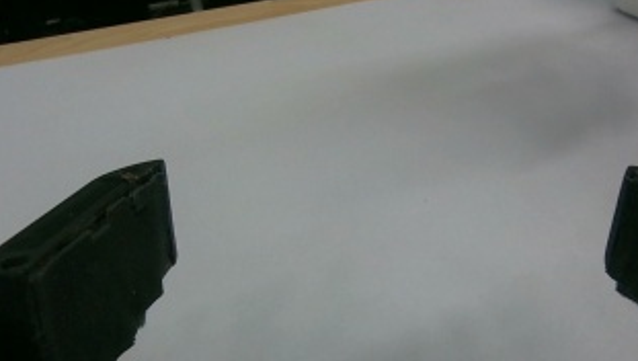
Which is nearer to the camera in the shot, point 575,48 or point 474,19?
point 575,48

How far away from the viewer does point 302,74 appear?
12.55 inches

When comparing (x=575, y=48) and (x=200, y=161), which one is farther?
(x=575, y=48)

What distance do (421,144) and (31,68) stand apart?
0.292 metres

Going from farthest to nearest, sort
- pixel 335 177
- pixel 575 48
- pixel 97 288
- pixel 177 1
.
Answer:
pixel 177 1, pixel 575 48, pixel 335 177, pixel 97 288

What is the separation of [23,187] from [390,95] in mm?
218

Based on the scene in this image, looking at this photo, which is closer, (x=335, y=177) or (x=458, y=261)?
(x=458, y=261)

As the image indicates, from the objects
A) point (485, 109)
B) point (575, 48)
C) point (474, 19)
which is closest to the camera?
point (485, 109)

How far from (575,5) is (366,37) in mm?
214

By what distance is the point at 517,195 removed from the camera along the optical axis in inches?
8.72

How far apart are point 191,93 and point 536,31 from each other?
28.3 centimetres

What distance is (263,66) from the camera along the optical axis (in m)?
0.329

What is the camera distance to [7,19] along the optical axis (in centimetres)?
139.3

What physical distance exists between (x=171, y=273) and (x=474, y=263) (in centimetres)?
13.2

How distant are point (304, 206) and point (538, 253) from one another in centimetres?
11.1

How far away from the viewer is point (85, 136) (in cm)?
27.4

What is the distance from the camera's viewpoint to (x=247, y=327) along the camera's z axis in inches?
6.96

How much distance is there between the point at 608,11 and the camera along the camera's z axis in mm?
390

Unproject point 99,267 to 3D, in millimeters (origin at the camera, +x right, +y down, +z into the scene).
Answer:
(-33, 13, 70)

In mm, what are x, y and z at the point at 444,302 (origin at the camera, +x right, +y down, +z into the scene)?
(51, 50, 180)

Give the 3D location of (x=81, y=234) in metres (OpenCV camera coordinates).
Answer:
(-0.034, 0.008, 0.067)

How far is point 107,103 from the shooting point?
0.300 metres

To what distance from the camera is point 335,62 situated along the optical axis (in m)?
0.331
